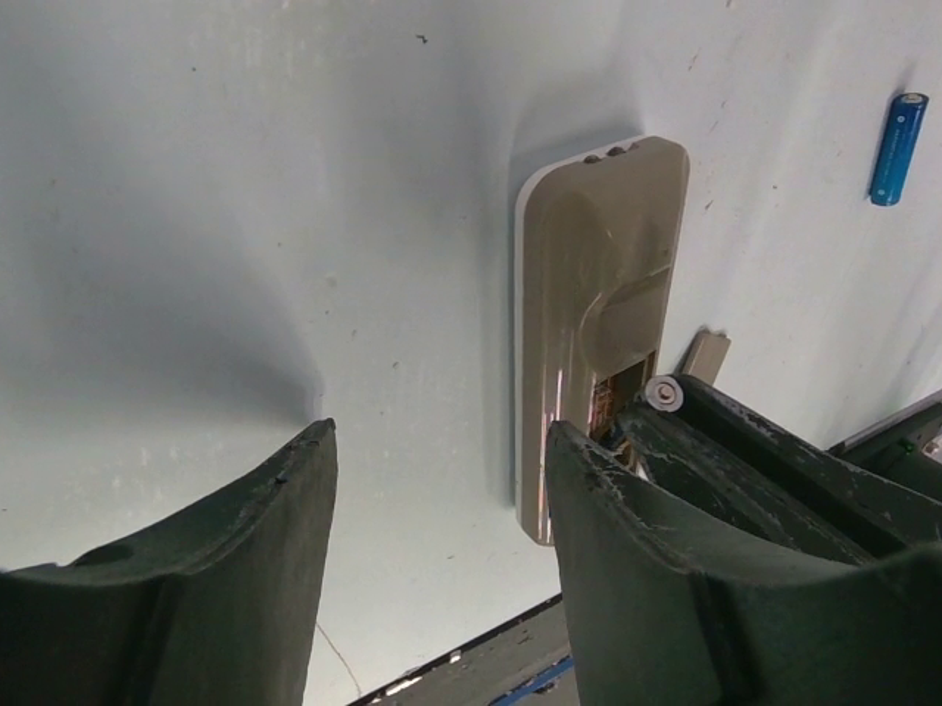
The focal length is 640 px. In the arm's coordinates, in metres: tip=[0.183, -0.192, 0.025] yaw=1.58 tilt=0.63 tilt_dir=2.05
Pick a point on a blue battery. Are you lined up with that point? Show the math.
Blue battery: pixel (904, 118)
Going straight down, the gripper lands at: (399, 391)
Gap right in the image ≈ 0.211 m
Gap up in the image ≈ 0.040 m
Image right, in the arm's axes = (cos(yaw), sin(yaw)) = (cos(1.58), sin(1.58)) = (-0.009, 1.000)
Image up, in the arm's axes = (-sin(yaw), cos(yaw)) = (-1.000, -0.009)
Move = gap right × image right + gap up × image up = 0.211 × (-0.009, 1.000) + 0.040 × (-1.000, -0.009) = (-0.042, 0.211) m
Goal = tip + move = (0.183, -0.192) + (-0.042, 0.211) = (0.141, 0.019) m
Length of the move = √((-0.042)² + 0.211²) = 0.215 m
Lined up (within 0.02 m)? 0.215 ≥ 0.02, so no
